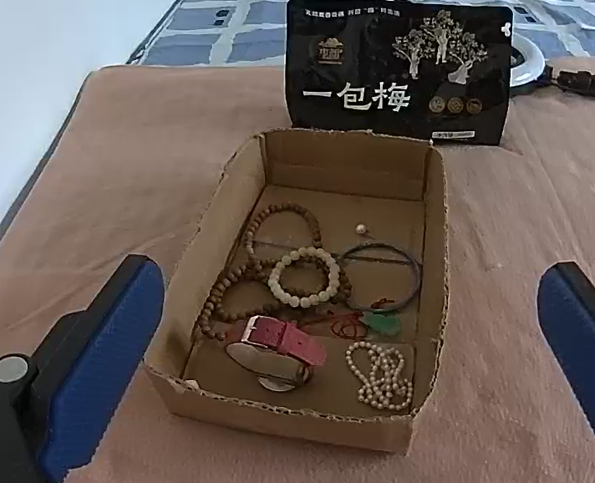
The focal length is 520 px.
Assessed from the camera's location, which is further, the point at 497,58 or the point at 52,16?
the point at 52,16

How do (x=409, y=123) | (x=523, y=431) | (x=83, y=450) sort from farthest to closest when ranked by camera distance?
(x=409, y=123) → (x=523, y=431) → (x=83, y=450)

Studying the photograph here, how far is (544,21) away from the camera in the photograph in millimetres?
811

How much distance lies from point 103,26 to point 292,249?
1.620 feet

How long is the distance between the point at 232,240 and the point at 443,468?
0.798ft

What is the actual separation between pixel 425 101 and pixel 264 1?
0.56 m

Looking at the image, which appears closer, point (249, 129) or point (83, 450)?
point (83, 450)

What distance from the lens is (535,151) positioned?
513mm

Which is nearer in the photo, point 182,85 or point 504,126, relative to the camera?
point 504,126

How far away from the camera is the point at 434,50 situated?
482 millimetres

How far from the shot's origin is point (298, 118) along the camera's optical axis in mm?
544

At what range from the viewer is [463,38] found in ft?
1.55

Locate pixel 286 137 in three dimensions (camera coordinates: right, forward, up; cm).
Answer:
(-1.1, 46.1, 9.4)

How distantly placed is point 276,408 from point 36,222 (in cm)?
33.1

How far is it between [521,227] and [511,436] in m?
0.20

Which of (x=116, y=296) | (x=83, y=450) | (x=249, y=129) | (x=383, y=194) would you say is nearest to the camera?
(x=83, y=450)

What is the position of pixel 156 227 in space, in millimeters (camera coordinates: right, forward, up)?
(-128, 460, 9)

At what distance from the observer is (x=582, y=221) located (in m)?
0.43

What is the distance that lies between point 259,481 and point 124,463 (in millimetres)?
89

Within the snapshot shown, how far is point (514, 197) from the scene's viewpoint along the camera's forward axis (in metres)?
0.46

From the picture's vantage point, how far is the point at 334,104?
0.52 m

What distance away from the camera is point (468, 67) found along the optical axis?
48.4 cm

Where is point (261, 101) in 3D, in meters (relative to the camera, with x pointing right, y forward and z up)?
(-0.044, 0.610, 0.169)
